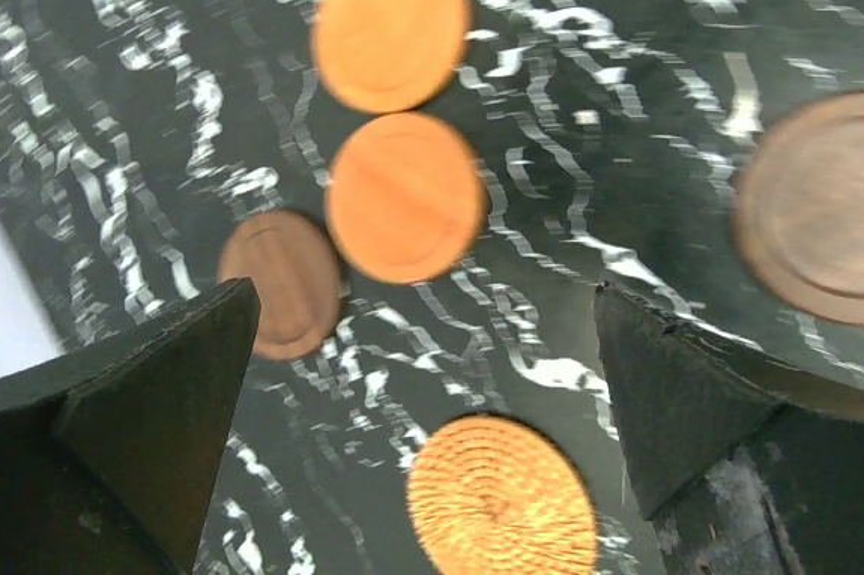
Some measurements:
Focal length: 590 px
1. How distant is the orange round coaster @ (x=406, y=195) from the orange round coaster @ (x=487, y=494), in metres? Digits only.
0.157
